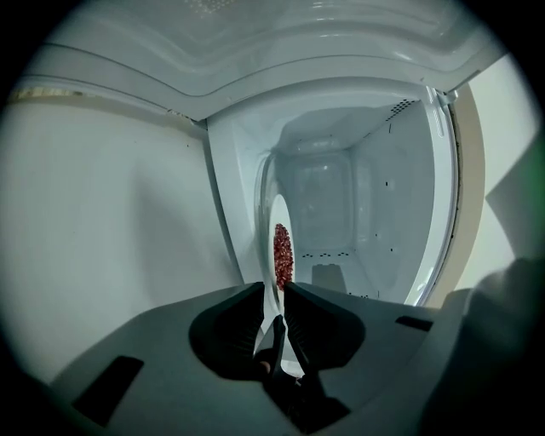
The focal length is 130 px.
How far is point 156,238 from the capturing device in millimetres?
75

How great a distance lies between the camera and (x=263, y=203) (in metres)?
0.15

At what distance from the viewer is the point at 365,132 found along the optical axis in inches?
6.22

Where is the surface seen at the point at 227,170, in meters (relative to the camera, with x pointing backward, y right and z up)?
(-0.115, -0.043, 0.046)

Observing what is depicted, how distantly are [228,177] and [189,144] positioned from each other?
5.4 cm

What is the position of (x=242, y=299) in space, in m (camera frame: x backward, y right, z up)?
(-0.071, -0.019, -0.049)

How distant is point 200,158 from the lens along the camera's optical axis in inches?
4.69

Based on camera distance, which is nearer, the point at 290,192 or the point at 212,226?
the point at 212,226

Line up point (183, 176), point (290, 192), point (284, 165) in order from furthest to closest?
point (290, 192) → point (284, 165) → point (183, 176)

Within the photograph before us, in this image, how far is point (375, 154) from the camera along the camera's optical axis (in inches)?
6.95

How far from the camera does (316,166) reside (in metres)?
0.32

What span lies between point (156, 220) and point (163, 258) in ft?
0.10

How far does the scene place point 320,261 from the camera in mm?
328

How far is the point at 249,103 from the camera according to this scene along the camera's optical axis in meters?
0.08

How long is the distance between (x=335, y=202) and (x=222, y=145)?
31.7cm

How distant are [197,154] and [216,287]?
0.478ft

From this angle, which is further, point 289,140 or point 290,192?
point 290,192

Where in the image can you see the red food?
(282, 253)
